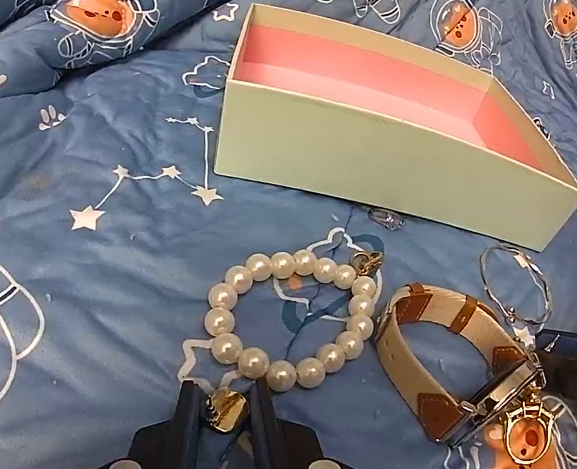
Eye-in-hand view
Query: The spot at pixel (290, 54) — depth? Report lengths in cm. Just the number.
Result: 29.1
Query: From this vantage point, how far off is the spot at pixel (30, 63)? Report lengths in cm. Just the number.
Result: 17.5
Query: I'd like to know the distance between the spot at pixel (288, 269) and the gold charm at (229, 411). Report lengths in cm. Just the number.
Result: 5.9
